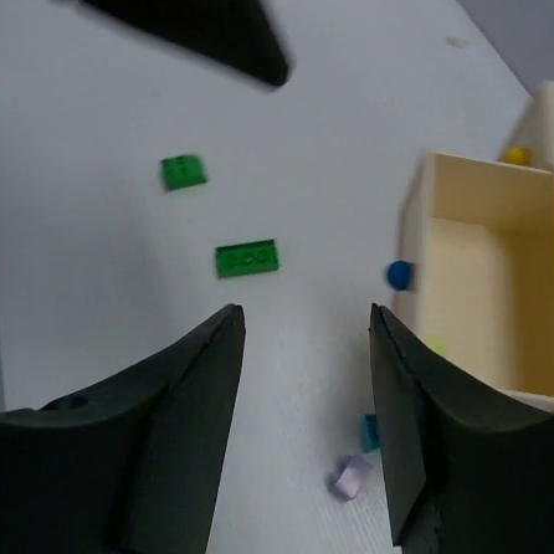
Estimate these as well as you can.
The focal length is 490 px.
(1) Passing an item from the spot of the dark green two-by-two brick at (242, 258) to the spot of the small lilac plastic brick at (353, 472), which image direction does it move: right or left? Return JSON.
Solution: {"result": "right"}
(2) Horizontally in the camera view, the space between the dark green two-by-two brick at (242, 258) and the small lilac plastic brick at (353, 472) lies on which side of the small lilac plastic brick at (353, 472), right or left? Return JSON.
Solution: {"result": "left"}
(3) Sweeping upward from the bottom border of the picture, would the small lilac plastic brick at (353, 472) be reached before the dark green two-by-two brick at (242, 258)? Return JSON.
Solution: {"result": "yes"}
